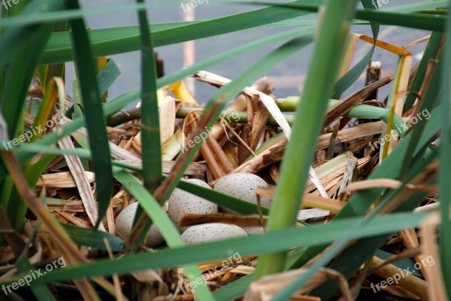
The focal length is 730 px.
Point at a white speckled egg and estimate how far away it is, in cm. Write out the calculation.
Position in the image: (211, 232)
Edges: (181, 235), (244, 230)
Apparent size = sqrt((244 - 181)^2 + (235 - 230)^2) = 63 px
Physical size: about 5.5 cm
Distance from the camera = focal length * physical size / apparent size = 730 * 5.5 / 63 = 63.7 cm
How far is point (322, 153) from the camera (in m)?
0.784
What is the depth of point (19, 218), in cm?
54.3
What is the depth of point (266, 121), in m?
0.815
